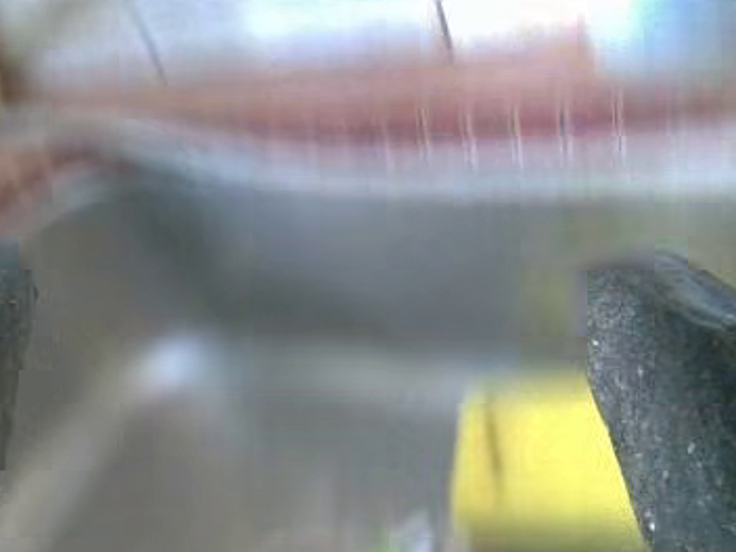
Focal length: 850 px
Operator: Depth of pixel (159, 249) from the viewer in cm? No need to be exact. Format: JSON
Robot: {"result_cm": 45}
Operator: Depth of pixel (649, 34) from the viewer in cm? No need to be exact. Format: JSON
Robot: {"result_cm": 29}
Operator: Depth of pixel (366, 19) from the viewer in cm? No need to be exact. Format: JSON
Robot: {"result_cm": 40}
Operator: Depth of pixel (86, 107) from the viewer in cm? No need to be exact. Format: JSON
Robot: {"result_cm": 47}
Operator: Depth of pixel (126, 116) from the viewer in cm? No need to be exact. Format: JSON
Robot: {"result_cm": 44}
